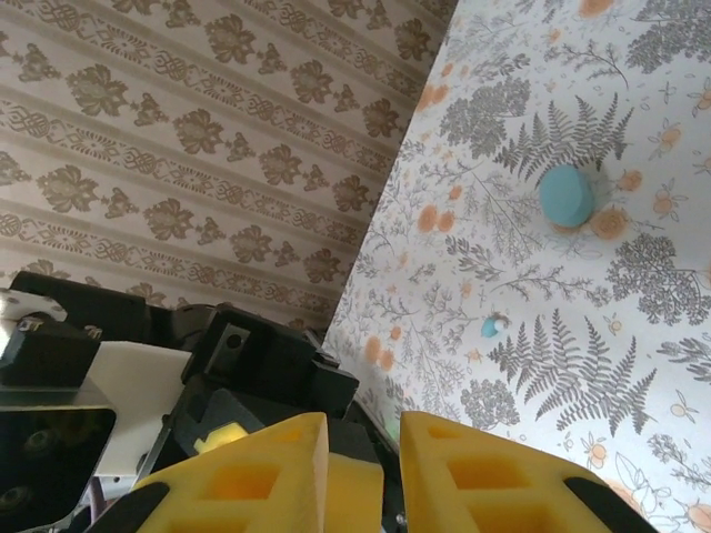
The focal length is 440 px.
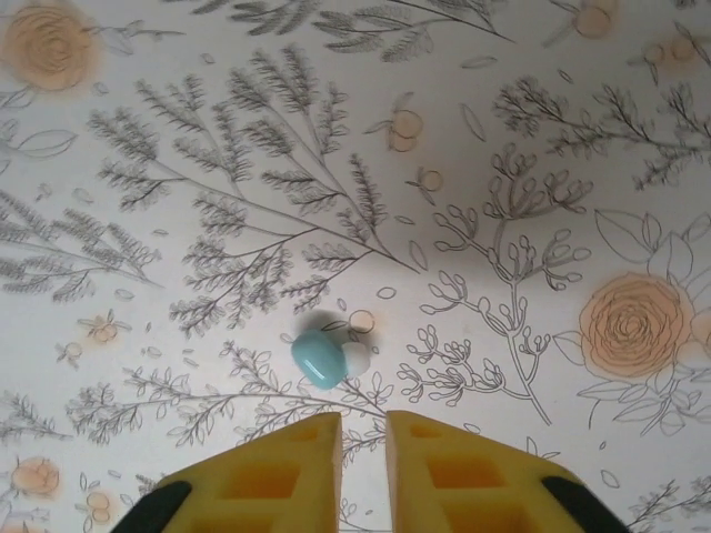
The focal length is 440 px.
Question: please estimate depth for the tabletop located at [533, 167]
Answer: Approximately 14.5 cm.

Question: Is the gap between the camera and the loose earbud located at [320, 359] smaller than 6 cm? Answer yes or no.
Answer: no

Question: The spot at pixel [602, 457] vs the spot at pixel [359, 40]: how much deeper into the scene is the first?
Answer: About 2.5 cm.

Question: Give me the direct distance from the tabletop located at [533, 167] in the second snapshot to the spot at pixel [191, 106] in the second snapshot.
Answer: 11.6 cm or so.

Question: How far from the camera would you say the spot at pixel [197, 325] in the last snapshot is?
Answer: That's 15.8 cm.

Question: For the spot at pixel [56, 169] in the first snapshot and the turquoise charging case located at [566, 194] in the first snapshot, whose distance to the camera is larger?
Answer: The spot at pixel [56, 169] in the first snapshot, I'd say.

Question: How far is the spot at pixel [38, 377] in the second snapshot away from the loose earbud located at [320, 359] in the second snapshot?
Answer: Around 11.0 cm.

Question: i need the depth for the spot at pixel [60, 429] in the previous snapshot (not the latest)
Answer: It's 12.6 cm away.

